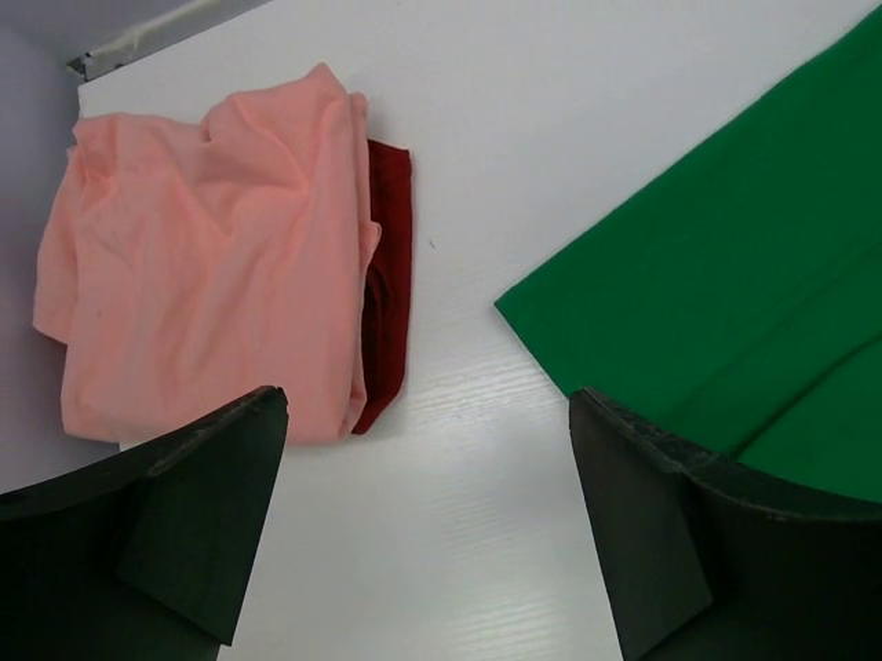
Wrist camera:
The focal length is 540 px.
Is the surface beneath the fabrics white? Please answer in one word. Yes
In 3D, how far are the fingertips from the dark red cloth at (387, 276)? 227 mm
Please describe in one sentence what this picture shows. The picture shows folded pink and dark red fabric on the left and a green cloth on the right, lying on a white surface, with two dark gripper fingers at the lower edge.
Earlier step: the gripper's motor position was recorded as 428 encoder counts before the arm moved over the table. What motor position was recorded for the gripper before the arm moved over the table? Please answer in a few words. 428 encoder counts
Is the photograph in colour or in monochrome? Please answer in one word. Colour
